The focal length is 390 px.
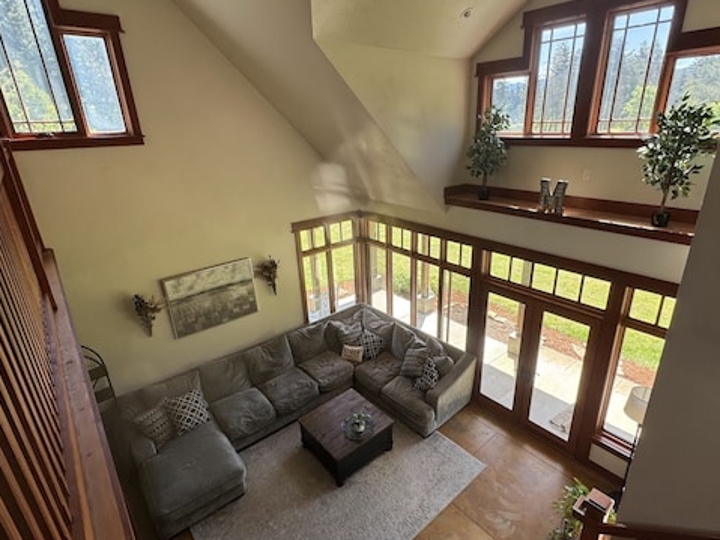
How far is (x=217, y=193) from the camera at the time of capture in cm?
531

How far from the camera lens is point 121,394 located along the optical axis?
5.08m

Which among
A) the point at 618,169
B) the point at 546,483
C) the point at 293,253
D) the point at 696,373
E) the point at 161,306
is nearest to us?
the point at 696,373

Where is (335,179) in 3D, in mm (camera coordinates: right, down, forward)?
(-350, -1426, 6234)

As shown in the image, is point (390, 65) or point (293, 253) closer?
point (390, 65)

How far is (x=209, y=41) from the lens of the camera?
4.77 meters

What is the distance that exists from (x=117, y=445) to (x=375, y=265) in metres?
4.42

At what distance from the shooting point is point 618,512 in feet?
8.45

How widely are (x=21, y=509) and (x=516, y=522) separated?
443cm

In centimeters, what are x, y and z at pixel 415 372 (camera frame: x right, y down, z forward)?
(80, 142, 547)

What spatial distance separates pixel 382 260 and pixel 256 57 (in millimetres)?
3678

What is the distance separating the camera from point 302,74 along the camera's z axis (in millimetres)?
4079

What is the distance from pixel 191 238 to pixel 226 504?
317cm

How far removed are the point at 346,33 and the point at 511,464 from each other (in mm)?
4883

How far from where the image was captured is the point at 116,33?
425cm

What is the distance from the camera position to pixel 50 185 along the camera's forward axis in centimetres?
427

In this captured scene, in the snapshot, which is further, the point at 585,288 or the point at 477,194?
the point at 477,194

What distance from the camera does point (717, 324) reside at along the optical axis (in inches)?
72.9

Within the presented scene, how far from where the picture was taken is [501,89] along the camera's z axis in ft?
14.6

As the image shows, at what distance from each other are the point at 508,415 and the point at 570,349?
1.37 m

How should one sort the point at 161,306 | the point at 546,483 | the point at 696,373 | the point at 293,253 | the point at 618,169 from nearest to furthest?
the point at 696,373 → the point at 618,169 → the point at 546,483 → the point at 161,306 → the point at 293,253

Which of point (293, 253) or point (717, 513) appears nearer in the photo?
point (717, 513)

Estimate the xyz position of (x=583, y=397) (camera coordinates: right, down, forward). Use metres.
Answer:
(2.50, 1.41, 4.24)
